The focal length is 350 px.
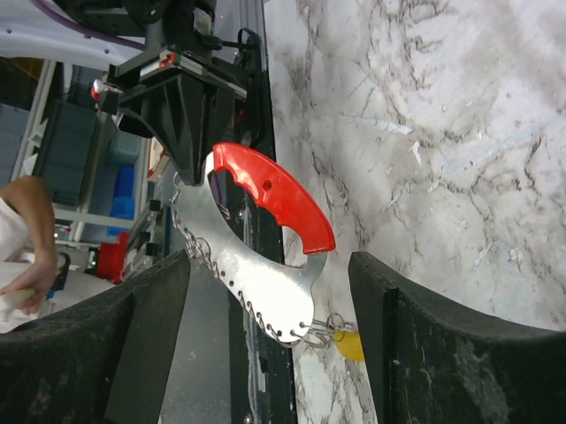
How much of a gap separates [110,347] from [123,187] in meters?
2.49

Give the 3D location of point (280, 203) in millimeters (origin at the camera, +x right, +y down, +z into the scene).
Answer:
(-2, -6, 211)

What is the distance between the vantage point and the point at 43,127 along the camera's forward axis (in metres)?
2.01

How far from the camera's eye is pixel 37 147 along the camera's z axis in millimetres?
1962

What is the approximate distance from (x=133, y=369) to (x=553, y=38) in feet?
0.81

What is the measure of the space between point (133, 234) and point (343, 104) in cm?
90.2

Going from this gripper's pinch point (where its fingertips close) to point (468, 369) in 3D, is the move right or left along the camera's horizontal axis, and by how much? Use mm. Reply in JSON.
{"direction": "right", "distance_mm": 37}

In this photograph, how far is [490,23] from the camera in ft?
0.71

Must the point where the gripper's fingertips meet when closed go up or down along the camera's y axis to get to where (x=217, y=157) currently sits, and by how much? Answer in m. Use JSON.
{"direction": "up", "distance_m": 0.057}

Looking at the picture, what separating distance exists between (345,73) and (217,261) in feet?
0.71

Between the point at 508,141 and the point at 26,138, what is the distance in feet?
7.87

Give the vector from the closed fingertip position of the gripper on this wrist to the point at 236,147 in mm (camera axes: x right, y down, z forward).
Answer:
(-25, -62, 82)

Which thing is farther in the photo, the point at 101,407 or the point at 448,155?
the point at 448,155

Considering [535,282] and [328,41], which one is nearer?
[535,282]

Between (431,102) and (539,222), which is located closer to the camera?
(539,222)

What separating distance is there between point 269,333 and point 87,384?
14.8 centimetres

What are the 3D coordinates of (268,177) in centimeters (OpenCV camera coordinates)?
(-1.0, -2.3, 21.7)

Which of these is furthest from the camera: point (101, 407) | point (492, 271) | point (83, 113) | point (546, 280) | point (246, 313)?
point (83, 113)

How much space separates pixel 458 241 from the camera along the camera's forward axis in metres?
0.21

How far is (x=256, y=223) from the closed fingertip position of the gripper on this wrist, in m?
0.28

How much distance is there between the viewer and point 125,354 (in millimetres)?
86

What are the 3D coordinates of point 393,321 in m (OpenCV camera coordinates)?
(0.030, 0.029, 0.094)

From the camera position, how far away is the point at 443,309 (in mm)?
83

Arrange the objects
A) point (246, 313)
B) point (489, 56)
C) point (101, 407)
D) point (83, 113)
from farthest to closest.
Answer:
point (83, 113)
point (246, 313)
point (489, 56)
point (101, 407)

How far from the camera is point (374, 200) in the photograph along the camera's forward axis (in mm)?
275

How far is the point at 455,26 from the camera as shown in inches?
9.34

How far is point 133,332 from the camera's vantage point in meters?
0.09
